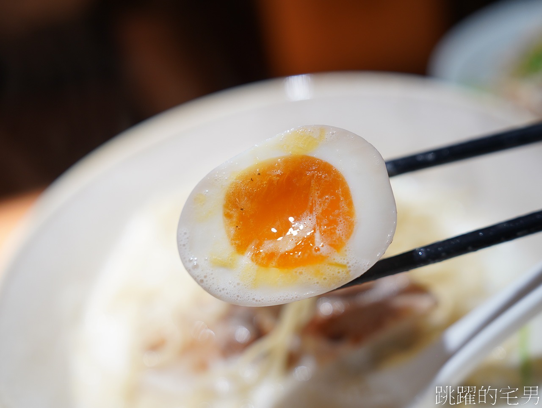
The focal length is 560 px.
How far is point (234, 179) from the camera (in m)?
0.136
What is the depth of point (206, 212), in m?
0.137
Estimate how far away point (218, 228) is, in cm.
13.6
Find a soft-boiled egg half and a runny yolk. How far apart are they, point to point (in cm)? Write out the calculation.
Soft-boiled egg half: pixel (289, 218), depth ≈ 13.2 cm
Runny yolk: pixel (288, 212), depth ≈ 13.2 cm
Difference in the image plane ≈ 0.1 cm
Depth difference = 13.2 - 13.2 = 0.0 cm
Distance = √(difference in the image plane² + depth difference²) = √(0.1² + 0.0²) = 0.1 cm
